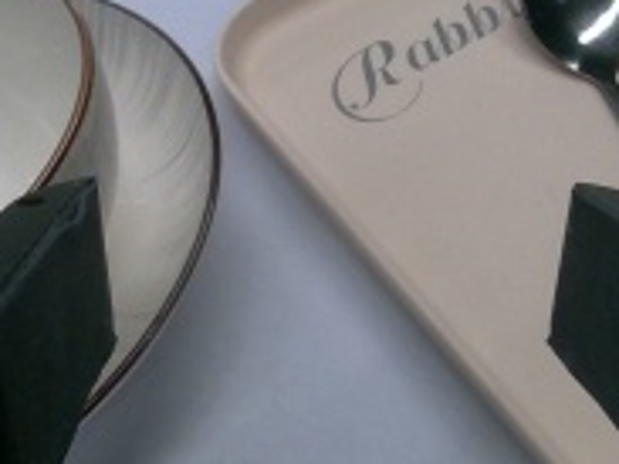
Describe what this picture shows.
A close view between two dark gripper fingers shows pale, dark-rimmed dishes on the left and a beige tray with grey lettering on the right, with part of a shiny spoon at the top right.
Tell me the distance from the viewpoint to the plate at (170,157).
The plate at (170,157) is at a depth of 8.4 inches.
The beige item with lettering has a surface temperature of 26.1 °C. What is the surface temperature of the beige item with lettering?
26.1 °C
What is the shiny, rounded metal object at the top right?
It is a spoon.
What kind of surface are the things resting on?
A plain, pale bluish-grey surface
